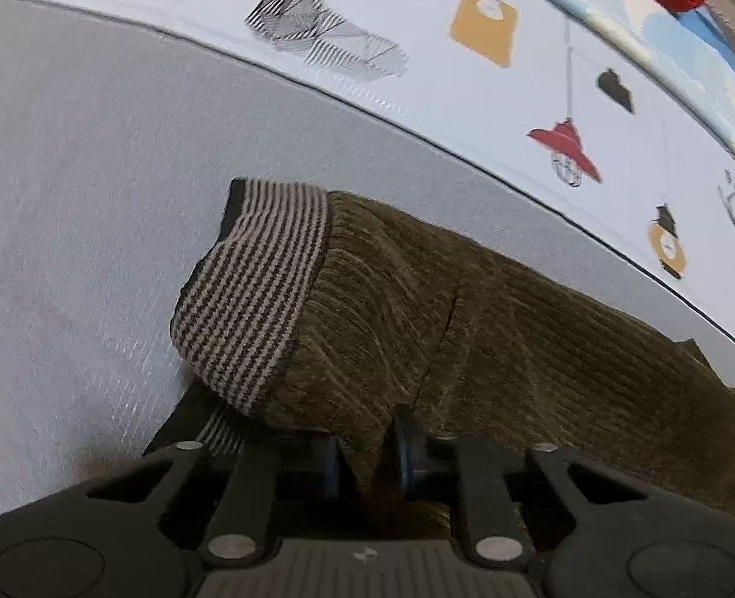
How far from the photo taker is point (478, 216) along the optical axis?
0.961 ft

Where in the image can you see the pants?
[534,324]

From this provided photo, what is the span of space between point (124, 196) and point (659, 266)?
41.6cm

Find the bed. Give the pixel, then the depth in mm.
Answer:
[33, 171], 206 mm

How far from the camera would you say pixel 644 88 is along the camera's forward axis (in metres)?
0.444

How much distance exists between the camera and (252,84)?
26.7 centimetres

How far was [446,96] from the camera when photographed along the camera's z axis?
0.317 meters

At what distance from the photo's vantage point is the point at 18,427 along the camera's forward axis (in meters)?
0.171

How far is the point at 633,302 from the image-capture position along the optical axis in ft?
1.061

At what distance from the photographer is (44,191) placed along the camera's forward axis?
0.676ft

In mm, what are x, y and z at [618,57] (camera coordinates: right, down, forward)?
(311, -301, 445)

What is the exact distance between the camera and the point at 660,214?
1.221 ft

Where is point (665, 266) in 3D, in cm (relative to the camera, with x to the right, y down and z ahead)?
(27.1, -3.0, 35.2)

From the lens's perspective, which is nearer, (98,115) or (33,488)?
(33,488)

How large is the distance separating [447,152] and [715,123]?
52.6cm

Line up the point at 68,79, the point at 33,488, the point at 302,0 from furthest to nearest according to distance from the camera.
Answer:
1. the point at 302,0
2. the point at 68,79
3. the point at 33,488

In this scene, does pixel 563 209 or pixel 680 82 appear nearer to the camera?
pixel 563 209

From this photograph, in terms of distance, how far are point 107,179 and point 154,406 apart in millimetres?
129

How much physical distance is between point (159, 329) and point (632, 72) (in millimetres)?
575

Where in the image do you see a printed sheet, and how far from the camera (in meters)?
[442, 49], 0.334 meters
